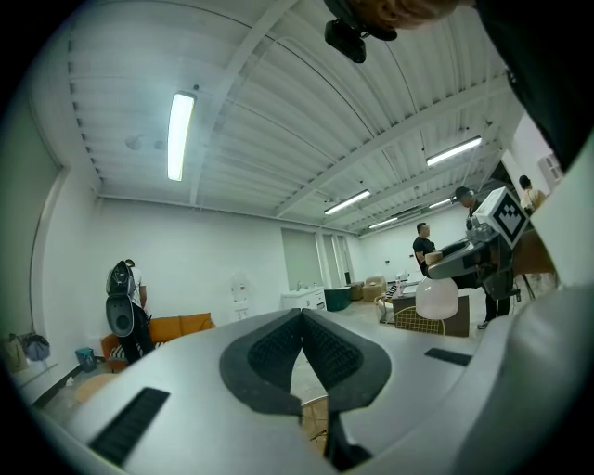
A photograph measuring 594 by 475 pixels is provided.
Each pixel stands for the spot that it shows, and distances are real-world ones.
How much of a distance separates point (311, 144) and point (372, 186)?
208.0 centimetres

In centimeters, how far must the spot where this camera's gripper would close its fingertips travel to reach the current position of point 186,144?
173.1

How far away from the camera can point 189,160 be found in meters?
1.57

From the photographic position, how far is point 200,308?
200.1 cm

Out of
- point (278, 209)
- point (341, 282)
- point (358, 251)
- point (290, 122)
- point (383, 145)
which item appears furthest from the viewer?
point (358, 251)

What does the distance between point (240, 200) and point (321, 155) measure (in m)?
1.92

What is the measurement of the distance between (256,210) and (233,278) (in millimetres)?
1624

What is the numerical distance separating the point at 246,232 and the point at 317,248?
2.42m

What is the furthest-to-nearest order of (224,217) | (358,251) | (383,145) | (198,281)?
(358,251) → (224,217) → (198,281) → (383,145)

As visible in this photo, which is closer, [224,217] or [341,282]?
[224,217]

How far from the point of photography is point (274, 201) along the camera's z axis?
3183mm

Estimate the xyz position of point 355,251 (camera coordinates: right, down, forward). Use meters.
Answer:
(2.397, 0.587, 5.720)

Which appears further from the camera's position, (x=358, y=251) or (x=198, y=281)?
(x=358, y=251)

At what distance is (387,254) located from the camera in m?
5.39

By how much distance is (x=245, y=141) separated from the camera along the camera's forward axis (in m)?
1.54

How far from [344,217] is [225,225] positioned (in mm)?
3747

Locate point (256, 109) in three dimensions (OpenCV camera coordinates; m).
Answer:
(-0.463, -1.385, 1.163)

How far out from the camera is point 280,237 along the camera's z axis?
366.3 centimetres

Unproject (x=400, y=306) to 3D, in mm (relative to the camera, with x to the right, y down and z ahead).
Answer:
(1091, 743, 1238)

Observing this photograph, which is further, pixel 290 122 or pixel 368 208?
pixel 368 208

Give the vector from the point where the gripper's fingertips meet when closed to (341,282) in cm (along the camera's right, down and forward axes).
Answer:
(150.4, 156.9, 476.9)

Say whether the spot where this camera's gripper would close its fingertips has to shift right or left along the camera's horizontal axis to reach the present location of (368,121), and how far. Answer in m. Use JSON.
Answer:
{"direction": "right", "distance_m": 0.901}

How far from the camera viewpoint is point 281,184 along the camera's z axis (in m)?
2.58

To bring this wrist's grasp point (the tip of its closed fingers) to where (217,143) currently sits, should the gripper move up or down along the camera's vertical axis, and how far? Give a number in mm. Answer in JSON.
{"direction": "up", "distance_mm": 1275}

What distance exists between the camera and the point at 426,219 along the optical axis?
4506mm

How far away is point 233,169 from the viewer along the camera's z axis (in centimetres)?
196.5

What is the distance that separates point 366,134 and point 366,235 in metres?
4.69
